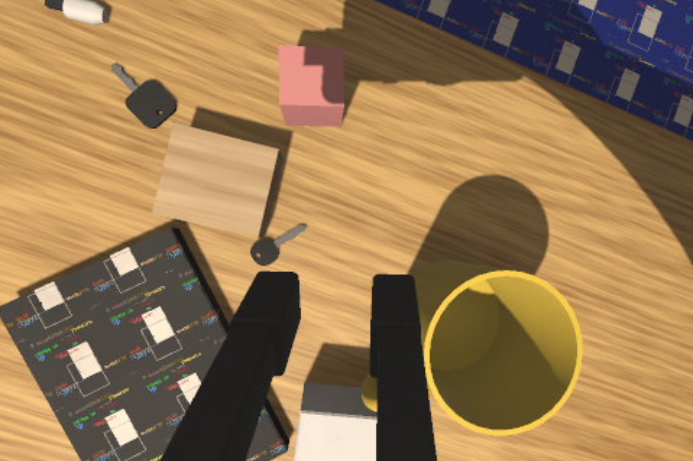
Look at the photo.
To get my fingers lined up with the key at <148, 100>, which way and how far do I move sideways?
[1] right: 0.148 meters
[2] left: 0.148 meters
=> [2]
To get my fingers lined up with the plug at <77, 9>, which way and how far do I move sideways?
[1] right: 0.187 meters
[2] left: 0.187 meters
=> [2]
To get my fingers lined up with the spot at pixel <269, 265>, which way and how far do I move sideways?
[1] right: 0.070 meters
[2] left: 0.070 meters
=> [2]
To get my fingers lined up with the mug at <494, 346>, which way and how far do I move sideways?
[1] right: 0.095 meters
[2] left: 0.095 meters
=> [1]
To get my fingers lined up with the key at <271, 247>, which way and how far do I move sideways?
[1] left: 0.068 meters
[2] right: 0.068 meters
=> [1]
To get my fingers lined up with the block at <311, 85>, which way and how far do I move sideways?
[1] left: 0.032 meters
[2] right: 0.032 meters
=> [1]
